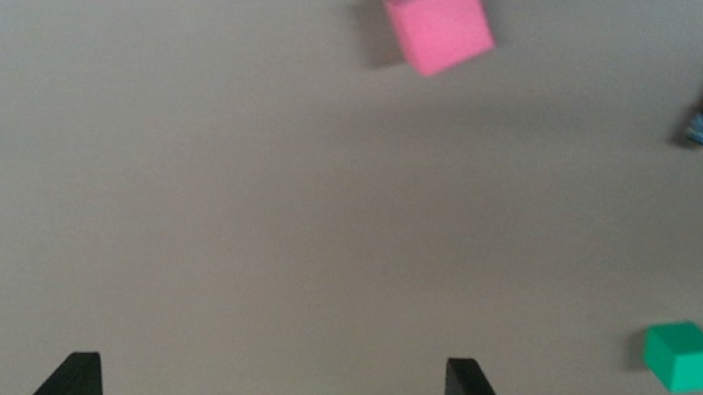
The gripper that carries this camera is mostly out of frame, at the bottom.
The pink cube is positioned to the gripper's right.
The forward offset of the pink cube from the gripper's fingertips along the gripper's axis is 29.6 centimetres.
In the gripper's own frame, the pink cube's up/down displacement from the approach line is 15.2 centimetres up.
